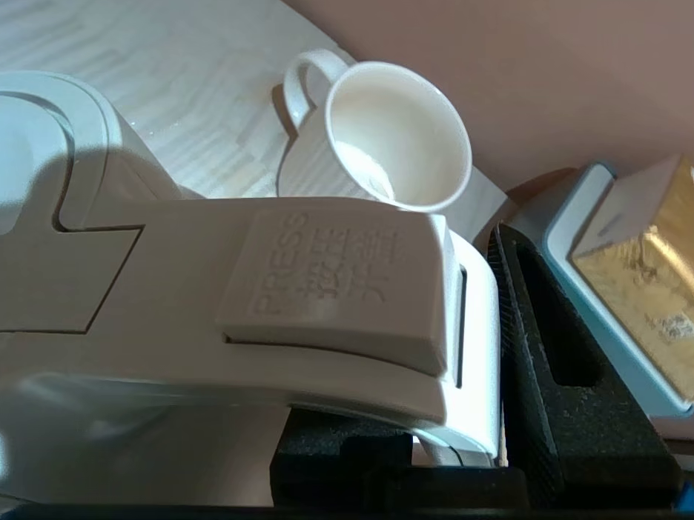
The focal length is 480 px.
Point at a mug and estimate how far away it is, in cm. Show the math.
Location: (382, 150)
Opposite edges: (292, 121), (469, 141)
Size in pixels = √((469 - 292)² + (141 - 121)²) = 178 px
True size ≈ 11.4 cm
Depth = focal length · true size / size in pixels = 480 · 11.4 / 178 = 30.7 cm
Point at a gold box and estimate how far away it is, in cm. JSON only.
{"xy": [675, 270], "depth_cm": 27.1}
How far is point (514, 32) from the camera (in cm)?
32.2
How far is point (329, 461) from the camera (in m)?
0.066
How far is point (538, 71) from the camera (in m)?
0.338
